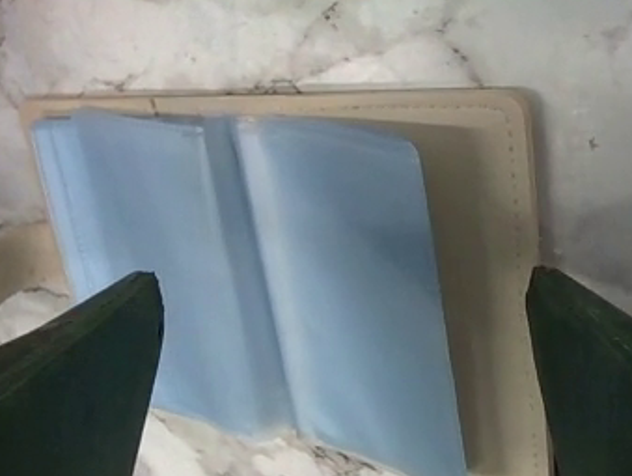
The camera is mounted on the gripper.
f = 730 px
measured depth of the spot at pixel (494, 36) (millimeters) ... 142
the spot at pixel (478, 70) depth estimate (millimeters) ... 147
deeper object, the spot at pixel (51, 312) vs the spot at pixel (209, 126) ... spot at pixel (51, 312)
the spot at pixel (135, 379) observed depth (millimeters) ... 133
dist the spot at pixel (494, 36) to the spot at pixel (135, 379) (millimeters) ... 94
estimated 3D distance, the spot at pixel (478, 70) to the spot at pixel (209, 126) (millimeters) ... 73
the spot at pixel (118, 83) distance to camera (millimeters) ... 205
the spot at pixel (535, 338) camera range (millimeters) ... 139
